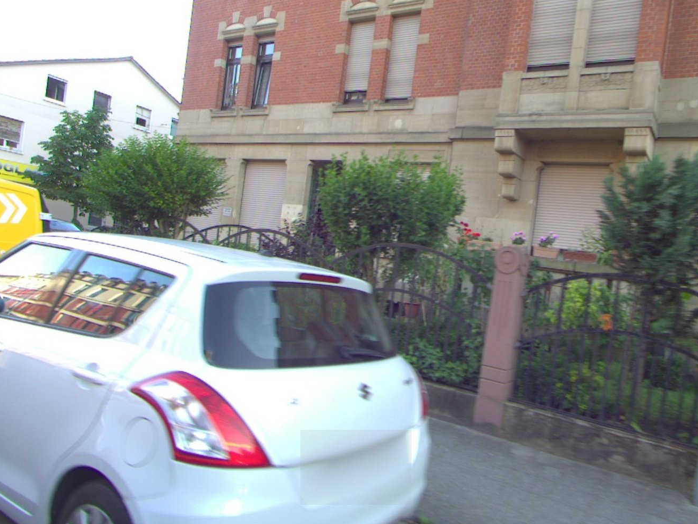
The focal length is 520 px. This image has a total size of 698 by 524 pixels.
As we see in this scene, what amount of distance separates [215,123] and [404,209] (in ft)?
41.5

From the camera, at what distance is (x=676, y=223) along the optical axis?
411cm

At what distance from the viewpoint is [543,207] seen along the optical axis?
34.4 ft

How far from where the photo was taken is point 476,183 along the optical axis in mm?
11214

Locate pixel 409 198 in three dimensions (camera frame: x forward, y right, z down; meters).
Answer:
(5.92, 0.69, -0.69)

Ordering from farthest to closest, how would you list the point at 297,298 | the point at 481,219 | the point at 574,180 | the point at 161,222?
1. the point at 481,219
2. the point at 574,180
3. the point at 161,222
4. the point at 297,298

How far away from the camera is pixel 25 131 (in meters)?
31.6

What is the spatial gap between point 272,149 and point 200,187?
7787 millimetres

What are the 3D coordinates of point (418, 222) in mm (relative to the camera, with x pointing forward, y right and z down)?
(5700, 773, -419)

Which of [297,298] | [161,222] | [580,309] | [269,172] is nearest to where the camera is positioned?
[297,298]

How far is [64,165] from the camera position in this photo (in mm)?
28239

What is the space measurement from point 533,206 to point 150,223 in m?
7.09

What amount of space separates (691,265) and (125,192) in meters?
7.23

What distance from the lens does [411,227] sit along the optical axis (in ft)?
18.7

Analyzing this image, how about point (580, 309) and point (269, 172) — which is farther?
point (269, 172)

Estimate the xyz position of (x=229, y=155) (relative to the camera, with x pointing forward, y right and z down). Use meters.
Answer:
(16.52, -3.58, -3.12)

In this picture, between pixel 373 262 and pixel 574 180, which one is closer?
pixel 373 262

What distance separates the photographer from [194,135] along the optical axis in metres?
17.6

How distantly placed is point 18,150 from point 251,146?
2217 centimetres

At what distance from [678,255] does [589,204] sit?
6439mm

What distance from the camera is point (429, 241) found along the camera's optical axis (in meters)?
5.86

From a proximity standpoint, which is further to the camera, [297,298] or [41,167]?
[41,167]

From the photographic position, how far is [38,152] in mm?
32183
